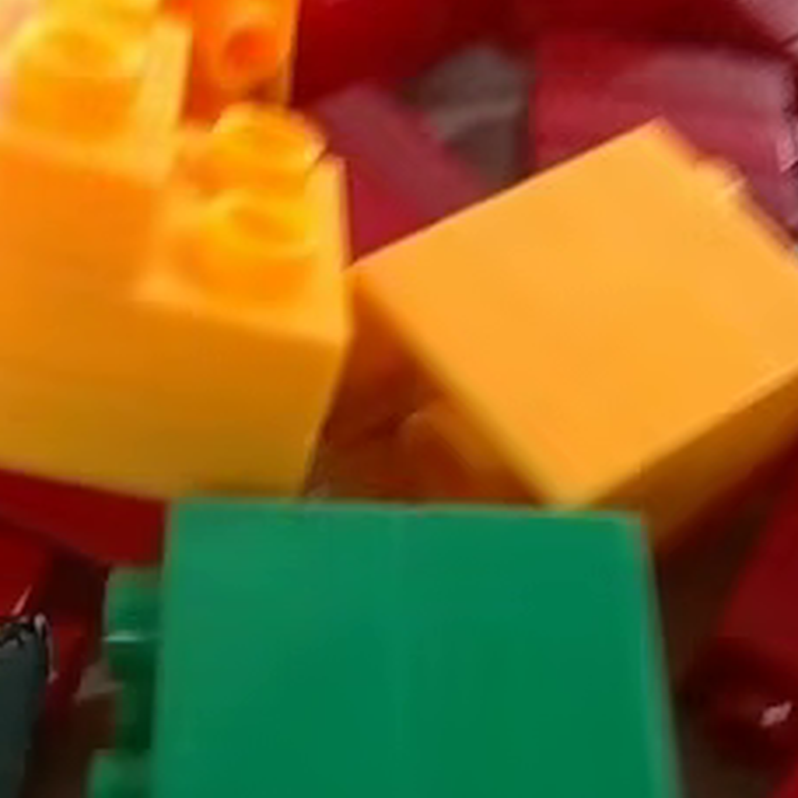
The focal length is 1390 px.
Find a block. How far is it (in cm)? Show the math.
Pixel: (390, 771)
Edges: (117, 745), (670, 745)
Size in pixels = 670 − 117 = 553 px
Actual size ≈ 4.0 cm
Distance from the camera = focal length × actual size / size in pixels = 1390 × 4.0 / 553 = 10.1 cm
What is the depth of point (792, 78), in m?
0.160
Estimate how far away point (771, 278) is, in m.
0.123
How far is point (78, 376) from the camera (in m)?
0.107
